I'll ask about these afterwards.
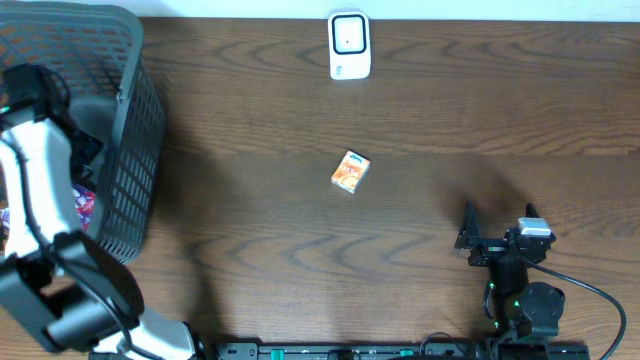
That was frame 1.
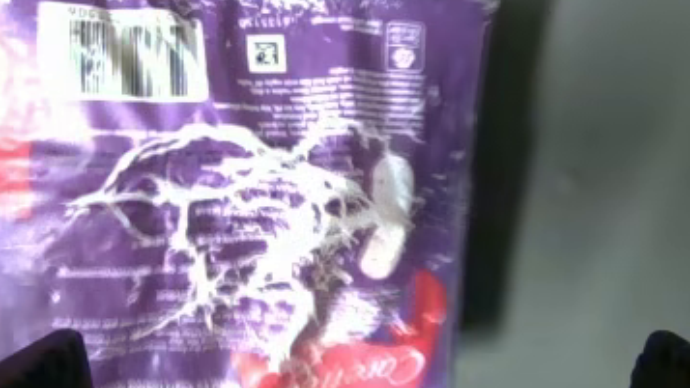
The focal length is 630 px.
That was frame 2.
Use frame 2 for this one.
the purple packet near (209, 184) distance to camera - 14 centimetres.
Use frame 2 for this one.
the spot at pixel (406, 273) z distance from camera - 15 centimetres.
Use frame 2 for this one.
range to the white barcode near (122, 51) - 13 centimetres.
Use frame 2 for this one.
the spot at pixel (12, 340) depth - 14 centimetres.
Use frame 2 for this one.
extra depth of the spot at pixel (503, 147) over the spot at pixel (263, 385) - 5 centimetres.
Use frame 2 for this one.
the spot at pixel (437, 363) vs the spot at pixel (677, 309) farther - The spot at pixel (677, 309).
